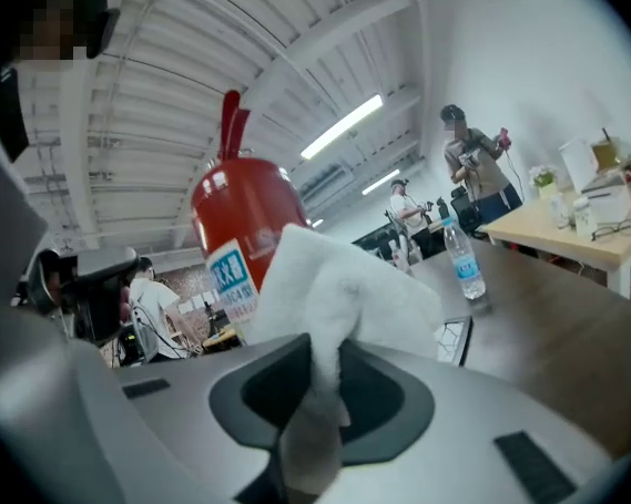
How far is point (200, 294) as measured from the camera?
3.56 meters

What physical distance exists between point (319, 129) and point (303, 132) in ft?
0.99

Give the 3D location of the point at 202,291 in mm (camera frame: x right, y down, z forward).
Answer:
(-2743, 963, 3619)

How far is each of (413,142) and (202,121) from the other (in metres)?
4.55

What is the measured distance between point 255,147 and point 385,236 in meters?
4.10

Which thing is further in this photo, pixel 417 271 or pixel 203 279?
pixel 203 279

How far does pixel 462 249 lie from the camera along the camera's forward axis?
1.165 ft

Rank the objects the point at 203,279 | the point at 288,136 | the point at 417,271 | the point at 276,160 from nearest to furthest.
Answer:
1. the point at 417,271
2. the point at 288,136
3. the point at 276,160
4. the point at 203,279

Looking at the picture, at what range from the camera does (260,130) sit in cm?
196.4

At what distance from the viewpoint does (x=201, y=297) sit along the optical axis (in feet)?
11.61

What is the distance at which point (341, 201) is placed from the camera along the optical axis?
5260mm

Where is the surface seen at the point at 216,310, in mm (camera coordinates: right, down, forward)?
(-2407, 1423, 3671)

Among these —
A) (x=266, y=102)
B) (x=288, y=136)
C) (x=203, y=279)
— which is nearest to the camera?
(x=266, y=102)

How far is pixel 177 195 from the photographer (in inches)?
88.98

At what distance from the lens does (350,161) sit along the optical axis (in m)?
3.89

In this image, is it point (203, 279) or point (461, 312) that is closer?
point (461, 312)

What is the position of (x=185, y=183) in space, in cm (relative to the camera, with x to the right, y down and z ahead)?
(-201.9, -105.1, 214.7)

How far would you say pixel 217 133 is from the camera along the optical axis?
5.427ft

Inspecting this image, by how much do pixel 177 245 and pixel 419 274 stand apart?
13.604ft

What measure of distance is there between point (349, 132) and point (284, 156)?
1275mm

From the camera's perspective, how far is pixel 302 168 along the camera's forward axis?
3152 mm

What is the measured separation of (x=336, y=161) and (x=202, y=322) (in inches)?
190.02

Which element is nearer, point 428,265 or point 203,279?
point 428,265
